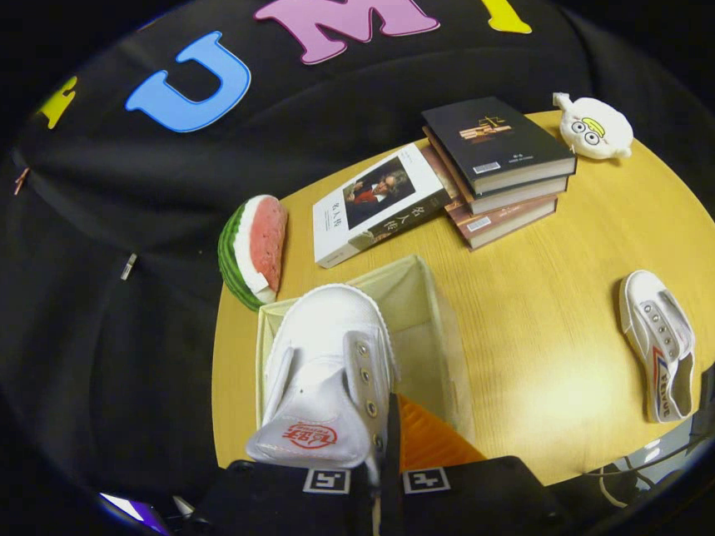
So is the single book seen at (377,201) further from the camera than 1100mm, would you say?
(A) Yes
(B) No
B

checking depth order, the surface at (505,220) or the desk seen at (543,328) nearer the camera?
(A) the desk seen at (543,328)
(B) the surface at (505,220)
A

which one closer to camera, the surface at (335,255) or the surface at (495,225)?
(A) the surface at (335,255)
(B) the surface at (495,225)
B

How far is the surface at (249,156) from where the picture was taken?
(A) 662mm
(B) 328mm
A

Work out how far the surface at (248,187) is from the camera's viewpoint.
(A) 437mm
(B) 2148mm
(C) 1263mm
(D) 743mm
D

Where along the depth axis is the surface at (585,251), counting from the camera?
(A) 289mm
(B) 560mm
A

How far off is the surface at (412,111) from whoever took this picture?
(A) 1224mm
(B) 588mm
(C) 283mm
B

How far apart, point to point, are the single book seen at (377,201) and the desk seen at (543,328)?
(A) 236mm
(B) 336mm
B

